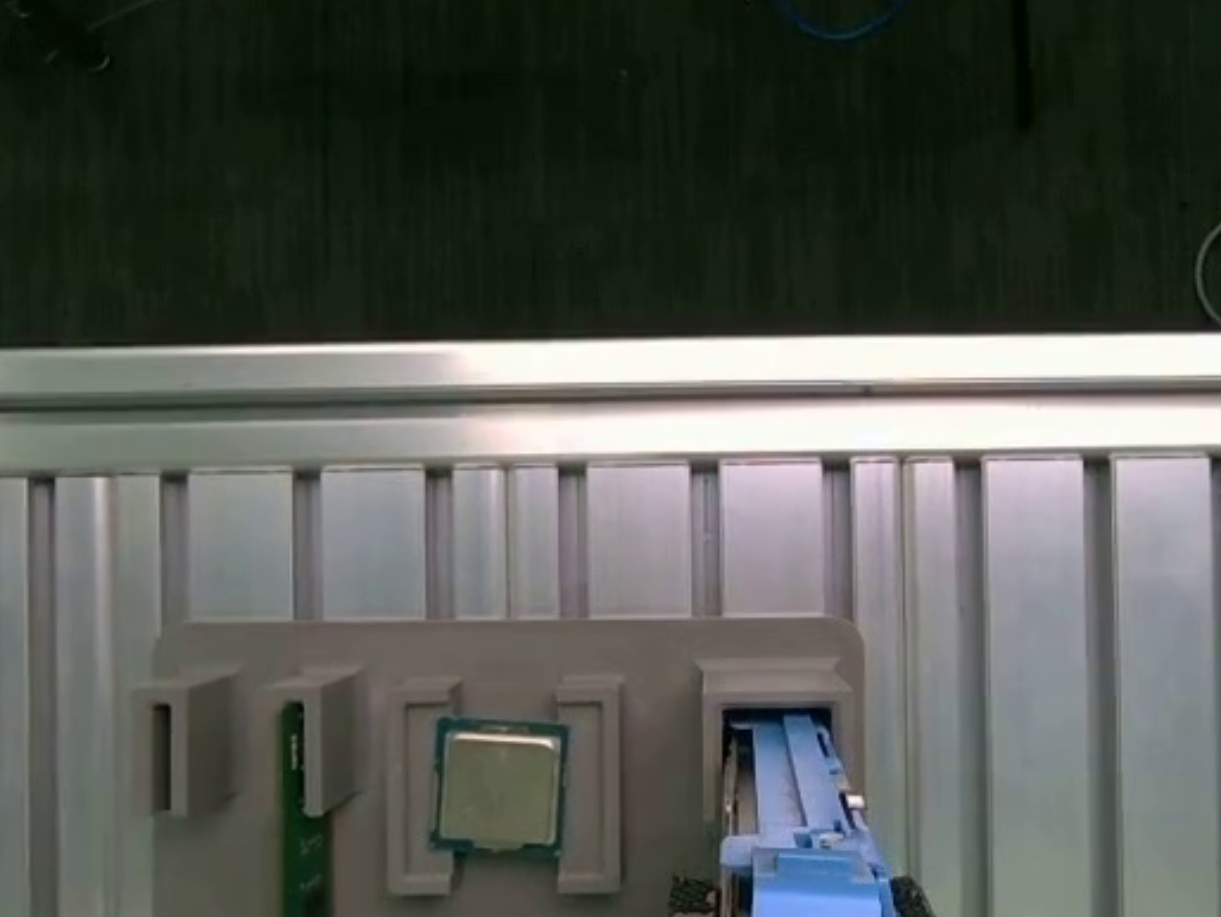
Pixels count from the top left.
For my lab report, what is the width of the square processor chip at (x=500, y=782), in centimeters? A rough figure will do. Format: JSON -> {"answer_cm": 3}
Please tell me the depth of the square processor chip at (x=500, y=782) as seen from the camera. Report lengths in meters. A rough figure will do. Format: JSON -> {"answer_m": 0.26}
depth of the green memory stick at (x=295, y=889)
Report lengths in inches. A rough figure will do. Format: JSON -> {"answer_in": 10}
